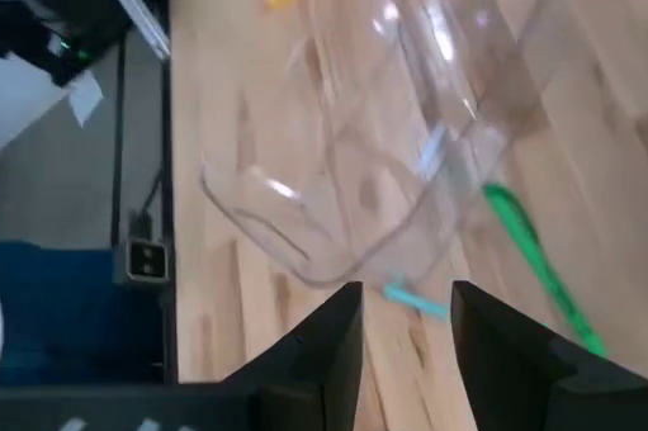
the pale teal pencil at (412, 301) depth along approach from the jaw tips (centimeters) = 18
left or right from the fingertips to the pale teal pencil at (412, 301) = right
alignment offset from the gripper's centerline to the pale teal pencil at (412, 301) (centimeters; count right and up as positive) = (2, -11)
